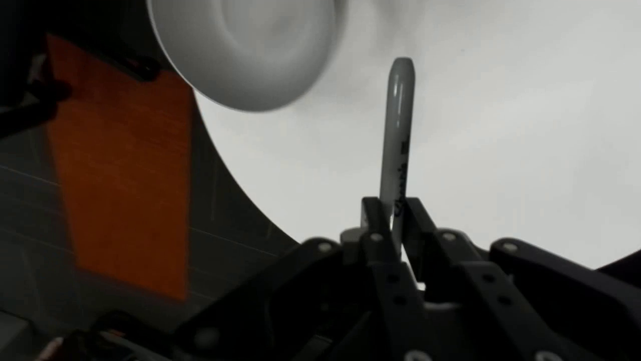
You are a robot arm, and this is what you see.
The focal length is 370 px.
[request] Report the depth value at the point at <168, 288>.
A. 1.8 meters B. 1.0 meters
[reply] A
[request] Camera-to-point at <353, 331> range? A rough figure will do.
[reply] 0.1 meters.
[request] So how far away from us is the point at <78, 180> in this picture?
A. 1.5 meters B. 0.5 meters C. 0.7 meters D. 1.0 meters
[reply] A
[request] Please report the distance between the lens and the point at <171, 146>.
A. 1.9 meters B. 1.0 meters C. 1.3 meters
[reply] C
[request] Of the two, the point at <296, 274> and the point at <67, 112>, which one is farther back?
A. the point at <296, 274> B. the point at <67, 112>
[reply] B
